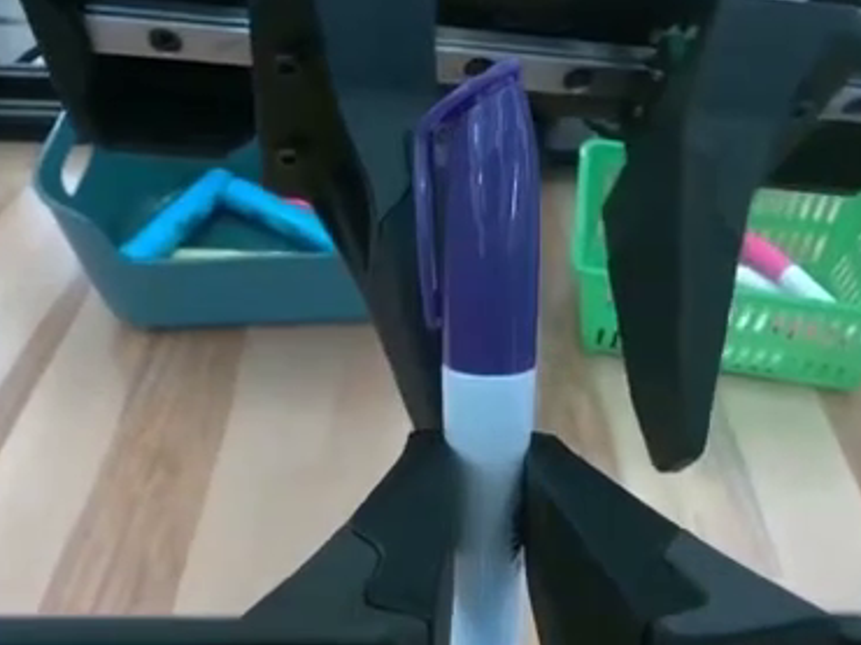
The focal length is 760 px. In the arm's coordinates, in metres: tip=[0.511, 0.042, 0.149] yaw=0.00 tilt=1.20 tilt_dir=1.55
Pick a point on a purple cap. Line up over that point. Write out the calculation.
Purple cap: pixel (478, 210)
Going straight down, the gripper lands at: (487, 457)
Error right in the image: about -0.005 m
Error up in the image: about 0.008 m
Image right, in the arm's axes = (cos(yaw), sin(yaw)) = (cos(0.00), sin(0.00)) = (1.000, 0.000)
Image up, in the arm's axes = (-sin(yaw), cos(yaw)) = (0.000, 1.000)
Move = error right * image right + error up * image up = -0.005 * (1.000, 0.000) + 0.008 * (0.000, 1.000) = (-0.005, 0.008) m
New position = tip + move = (0.511, 0.042) + (-0.005, 0.008) = (0.506, 0.050) m
Length of the move = sqrt((-0.005)^2 + 0.008^2) = 0.009 m
Lined up before moving (within 0.02 m)? 0.009 < 0.02, so yes
